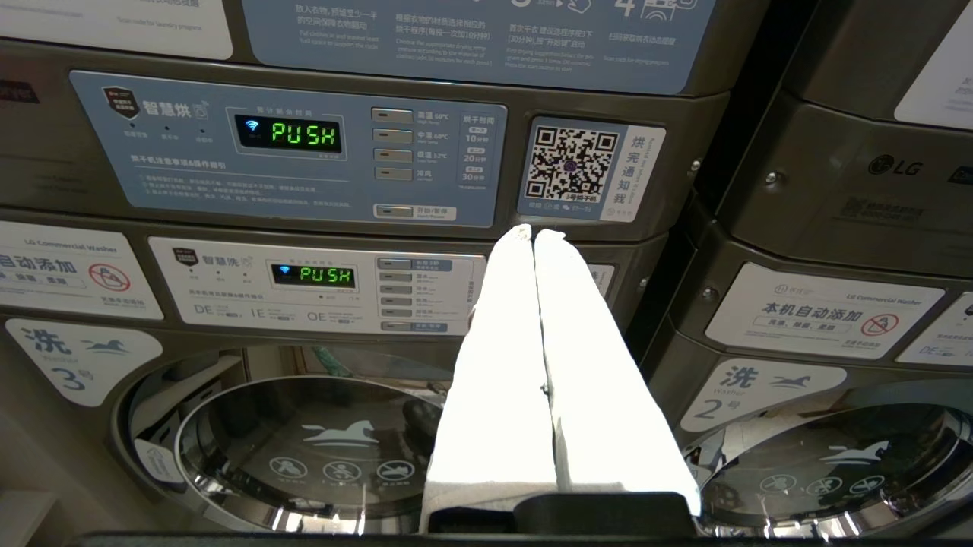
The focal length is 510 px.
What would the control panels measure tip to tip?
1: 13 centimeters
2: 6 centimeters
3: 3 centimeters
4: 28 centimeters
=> 4
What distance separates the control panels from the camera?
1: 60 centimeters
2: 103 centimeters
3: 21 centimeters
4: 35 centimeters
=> 4
